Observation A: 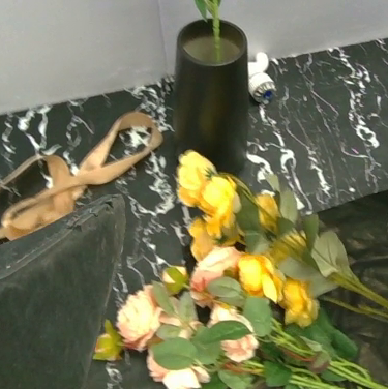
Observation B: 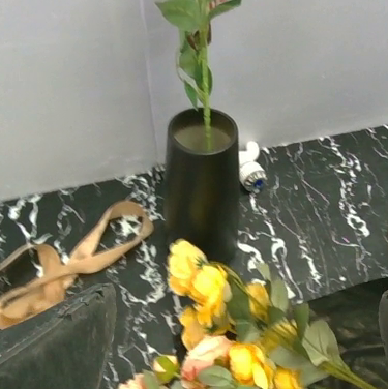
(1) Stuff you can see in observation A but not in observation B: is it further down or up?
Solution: down
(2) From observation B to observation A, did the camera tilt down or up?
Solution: down
